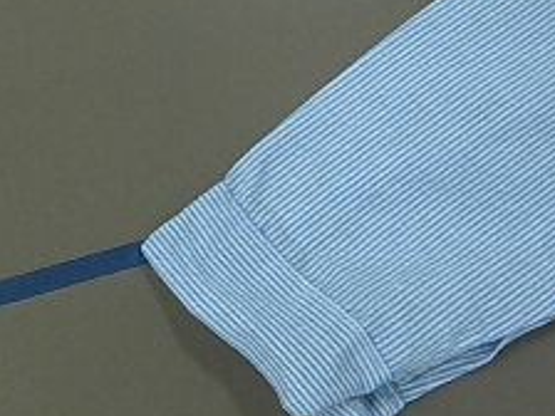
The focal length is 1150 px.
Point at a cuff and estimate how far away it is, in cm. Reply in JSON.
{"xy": [211, 253], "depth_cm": 46.7}
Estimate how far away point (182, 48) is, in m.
0.489
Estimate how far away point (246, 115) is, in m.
0.484
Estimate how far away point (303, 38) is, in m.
0.493
